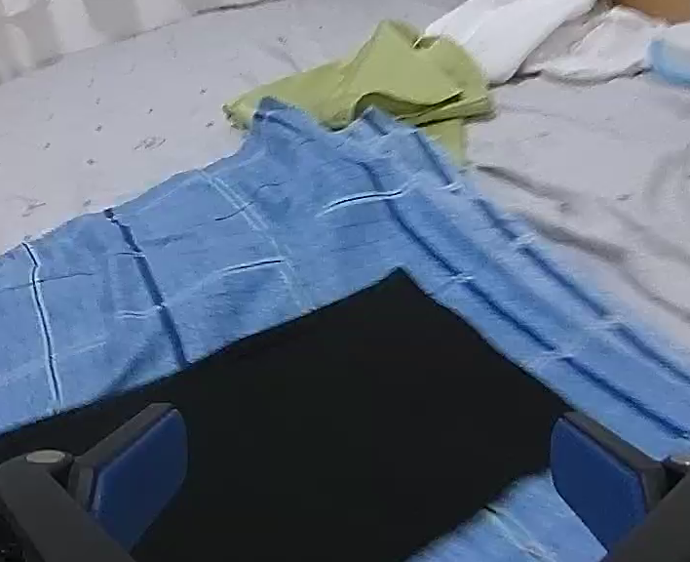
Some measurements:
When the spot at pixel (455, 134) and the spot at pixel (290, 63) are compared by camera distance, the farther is the spot at pixel (290, 63).
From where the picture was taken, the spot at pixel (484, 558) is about 31.6 centimeters away.
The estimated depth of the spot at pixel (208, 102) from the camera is 97.9 centimeters.
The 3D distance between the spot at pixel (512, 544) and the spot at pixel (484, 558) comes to 1.4 centimeters.
